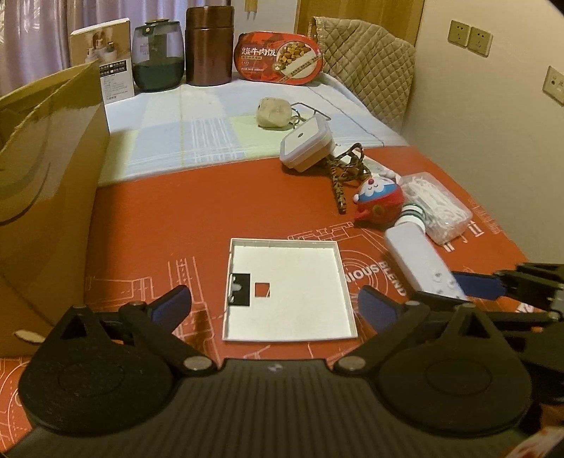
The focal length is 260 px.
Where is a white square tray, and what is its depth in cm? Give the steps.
Pixel: (308, 304)
Edges: (226, 289), (348, 293)
Size in the image = √((348 − 226)² + (293 − 289)²) = 122 px
True size ≈ 9.0 cm
Depth = focal length × true size / size in the image = 260 × 9.0 / 122 = 19.2 cm
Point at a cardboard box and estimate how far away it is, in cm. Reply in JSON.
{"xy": [104, 43], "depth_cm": 34.7}
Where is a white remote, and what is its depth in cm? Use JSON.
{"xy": [414, 253], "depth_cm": 18.0}
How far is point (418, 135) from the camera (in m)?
0.860
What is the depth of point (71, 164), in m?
0.175
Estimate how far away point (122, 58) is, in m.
0.394
